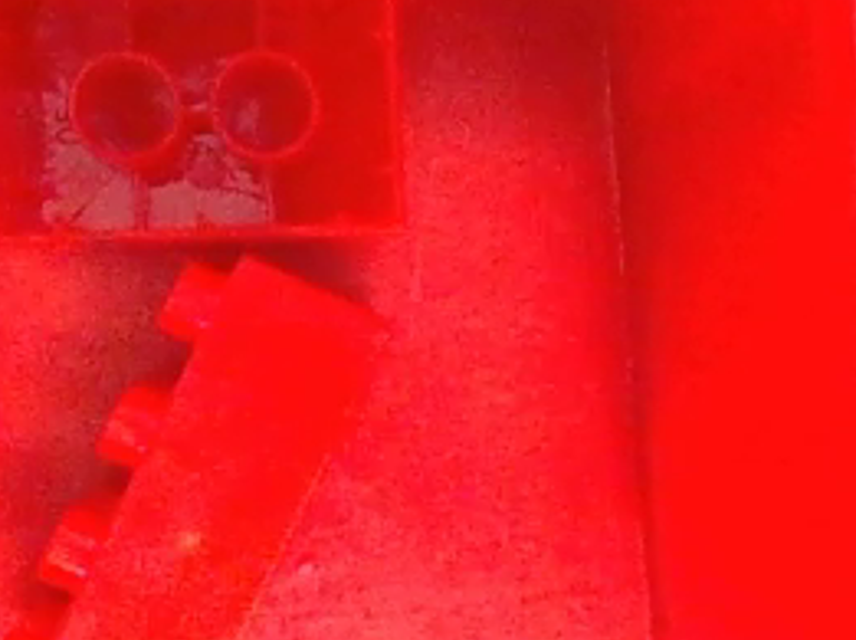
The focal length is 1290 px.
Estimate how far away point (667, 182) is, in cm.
15.9
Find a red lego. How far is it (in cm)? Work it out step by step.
Pixel: (155, 569)
Opposite edges: (108, 496), (267, 574)
Size in the image = √((267 - 108)² + (574 - 496)²) = 177 px
Physical size ≈ 2.0 cm
Depth = focal length × physical size / size in the image = 1290 × 2.0 / 177 = 14.6 cm
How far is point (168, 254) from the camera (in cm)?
17.3
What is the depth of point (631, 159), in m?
0.173
